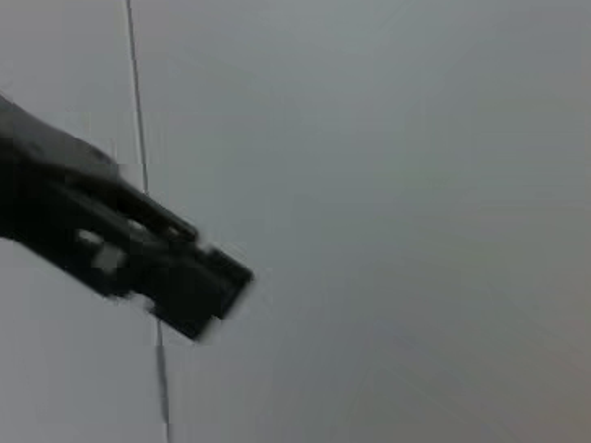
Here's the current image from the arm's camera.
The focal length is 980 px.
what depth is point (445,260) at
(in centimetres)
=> 53.1
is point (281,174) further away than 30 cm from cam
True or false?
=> true
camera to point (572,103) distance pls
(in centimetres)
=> 49.1
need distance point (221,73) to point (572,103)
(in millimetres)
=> 229
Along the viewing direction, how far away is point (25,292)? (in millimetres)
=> 715
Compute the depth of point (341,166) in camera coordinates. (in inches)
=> 22.4
